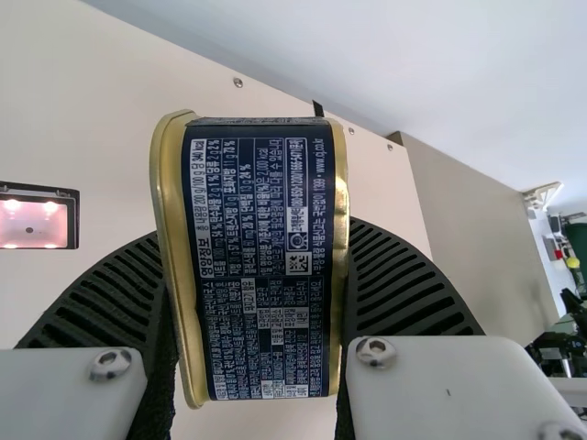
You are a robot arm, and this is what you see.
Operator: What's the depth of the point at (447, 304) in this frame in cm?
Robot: Approx. 8.8 cm.
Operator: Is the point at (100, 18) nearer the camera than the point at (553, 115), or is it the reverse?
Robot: The point at (100, 18).
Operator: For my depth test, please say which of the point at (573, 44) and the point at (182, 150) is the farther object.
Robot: The point at (573, 44).
